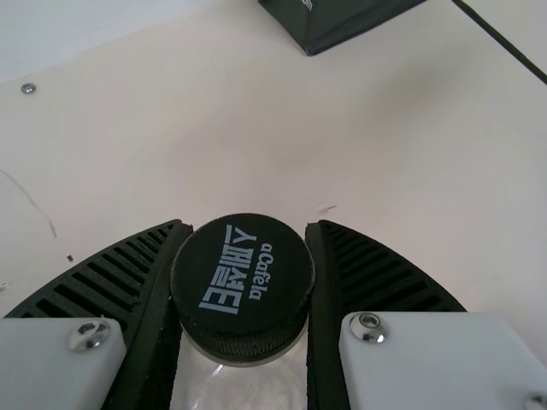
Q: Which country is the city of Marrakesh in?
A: Marrakesh is in Morocco.
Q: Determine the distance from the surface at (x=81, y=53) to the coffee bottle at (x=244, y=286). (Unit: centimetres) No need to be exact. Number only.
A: 42
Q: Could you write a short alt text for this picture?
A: A robot gripper holds a bottle with a black cap above a pale surface.
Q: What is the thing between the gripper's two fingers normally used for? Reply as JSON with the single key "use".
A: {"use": "holding a drink"}
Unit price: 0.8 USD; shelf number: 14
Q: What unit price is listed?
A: 0.8 USD
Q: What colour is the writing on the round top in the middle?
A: The writing is white.
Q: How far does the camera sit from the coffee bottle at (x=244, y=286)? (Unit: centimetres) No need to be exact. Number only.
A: 9
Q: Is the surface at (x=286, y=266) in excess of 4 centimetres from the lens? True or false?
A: True
